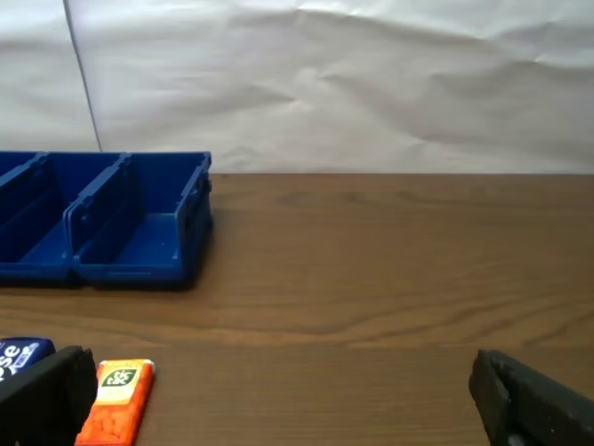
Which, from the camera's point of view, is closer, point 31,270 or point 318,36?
point 31,270

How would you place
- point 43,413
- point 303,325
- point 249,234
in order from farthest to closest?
point 249,234
point 303,325
point 43,413

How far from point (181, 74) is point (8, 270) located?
359 mm

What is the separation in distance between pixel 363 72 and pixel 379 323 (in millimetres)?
404

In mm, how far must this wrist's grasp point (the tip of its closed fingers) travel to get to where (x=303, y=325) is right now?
268

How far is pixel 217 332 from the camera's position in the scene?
347 mm

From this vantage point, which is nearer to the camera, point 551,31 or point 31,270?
point 31,270

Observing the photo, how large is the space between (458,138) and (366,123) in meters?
0.158

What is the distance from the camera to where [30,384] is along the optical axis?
73 millimetres

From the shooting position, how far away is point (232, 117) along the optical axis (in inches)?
24.98

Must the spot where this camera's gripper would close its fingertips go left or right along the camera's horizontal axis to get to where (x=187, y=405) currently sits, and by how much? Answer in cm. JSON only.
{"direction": "left", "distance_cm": 7.7}

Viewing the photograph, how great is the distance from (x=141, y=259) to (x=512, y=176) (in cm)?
58.8

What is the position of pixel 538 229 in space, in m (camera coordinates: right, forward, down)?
(0.312, 0.523, 0.009)

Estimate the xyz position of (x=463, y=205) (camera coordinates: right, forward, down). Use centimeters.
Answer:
(23.6, 57.7, -2.5)

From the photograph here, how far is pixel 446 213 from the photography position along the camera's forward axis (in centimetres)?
55.2

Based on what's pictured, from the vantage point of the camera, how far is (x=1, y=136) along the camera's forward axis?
2.000ft

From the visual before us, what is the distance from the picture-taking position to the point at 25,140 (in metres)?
0.613

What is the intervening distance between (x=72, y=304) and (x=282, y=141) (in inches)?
15.82

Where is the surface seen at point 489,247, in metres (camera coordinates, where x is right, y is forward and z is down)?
(0.229, 0.484, 0.029)

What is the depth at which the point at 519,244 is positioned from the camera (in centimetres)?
48.9

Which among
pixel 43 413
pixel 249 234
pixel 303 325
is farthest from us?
pixel 249 234

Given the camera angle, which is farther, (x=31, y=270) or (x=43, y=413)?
(x=31, y=270)

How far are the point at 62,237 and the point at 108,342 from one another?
0.717 feet

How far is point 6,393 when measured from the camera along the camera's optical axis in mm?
68

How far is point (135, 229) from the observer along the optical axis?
1.629ft

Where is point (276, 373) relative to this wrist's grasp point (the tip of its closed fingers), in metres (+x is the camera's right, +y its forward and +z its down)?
(-0.015, 0.214, 0.087)

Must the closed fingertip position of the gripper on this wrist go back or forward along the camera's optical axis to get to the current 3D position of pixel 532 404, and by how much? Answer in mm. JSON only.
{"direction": "back", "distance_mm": 23}
